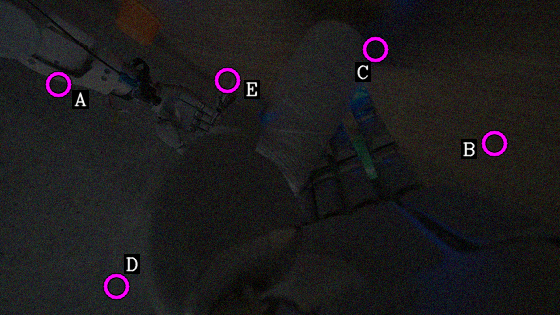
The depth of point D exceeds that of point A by 15.1 inches.
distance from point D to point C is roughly 53.5 inches
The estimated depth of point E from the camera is 17.6 inches.
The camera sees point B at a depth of 7.6 inches.
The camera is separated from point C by 6.0 inches.
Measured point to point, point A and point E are 22.1 inches apart.
